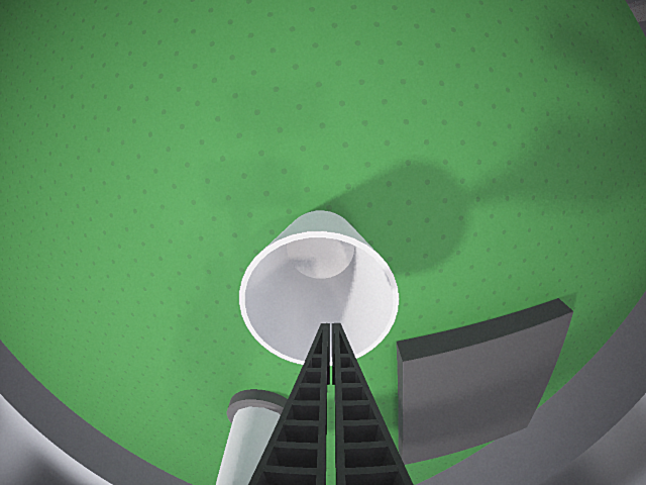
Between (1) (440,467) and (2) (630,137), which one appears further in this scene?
(1) (440,467)

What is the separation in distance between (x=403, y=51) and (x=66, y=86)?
0.334 m

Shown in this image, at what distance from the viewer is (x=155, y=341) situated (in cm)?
29.5

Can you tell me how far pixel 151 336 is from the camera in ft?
0.962

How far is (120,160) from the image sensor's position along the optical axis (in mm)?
222

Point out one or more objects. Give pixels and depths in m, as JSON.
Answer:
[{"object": "box", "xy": [475, 380], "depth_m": 0.272}, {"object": "cup", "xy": [318, 288], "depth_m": 0.246}]

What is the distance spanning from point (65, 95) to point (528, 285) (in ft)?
1.785

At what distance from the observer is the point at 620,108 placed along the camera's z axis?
190 mm

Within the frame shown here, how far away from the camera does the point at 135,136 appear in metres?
0.216

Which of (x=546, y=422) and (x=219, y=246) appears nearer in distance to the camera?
(x=219, y=246)

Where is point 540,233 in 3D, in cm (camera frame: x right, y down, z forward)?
(22.7, -0.9, 24.6)

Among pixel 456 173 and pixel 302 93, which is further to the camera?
pixel 456 173

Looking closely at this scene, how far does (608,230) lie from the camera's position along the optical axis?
0.244 meters

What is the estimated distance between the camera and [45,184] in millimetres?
227

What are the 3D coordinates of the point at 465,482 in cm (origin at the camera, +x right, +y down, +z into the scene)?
(124.5, 209.0, 172.5)

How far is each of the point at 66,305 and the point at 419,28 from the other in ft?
1.680

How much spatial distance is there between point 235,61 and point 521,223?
0.298 meters

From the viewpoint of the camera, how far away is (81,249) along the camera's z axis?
255 mm
